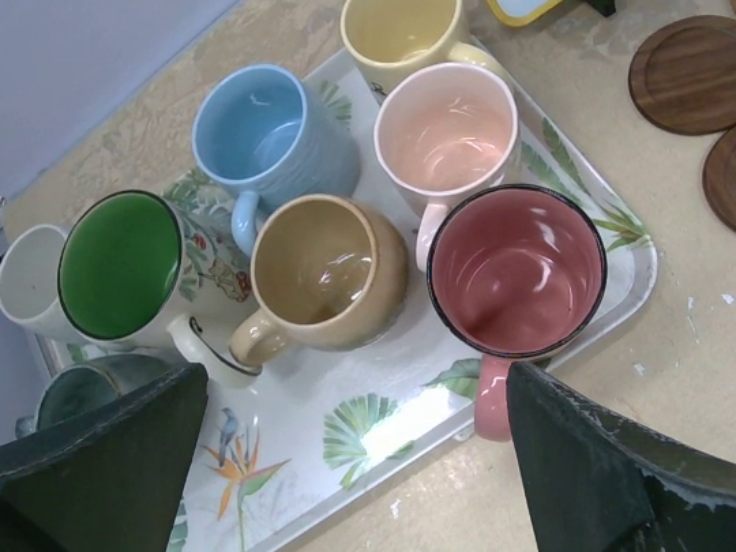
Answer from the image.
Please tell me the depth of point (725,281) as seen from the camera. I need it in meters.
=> I'd say 0.333 m.
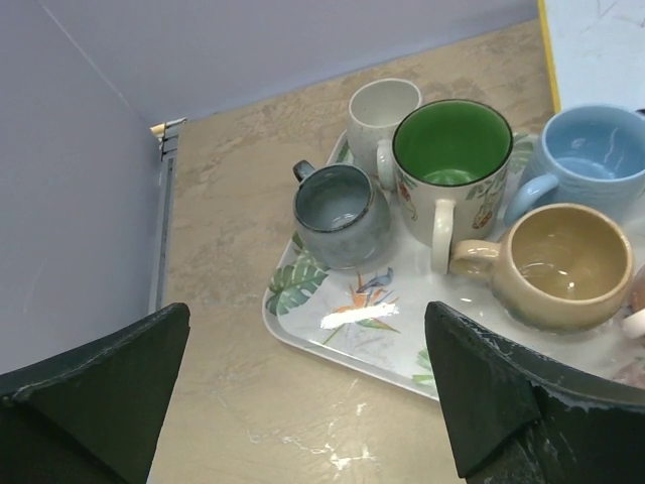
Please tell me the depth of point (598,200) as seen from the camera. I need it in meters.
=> I'd say 0.333 m.
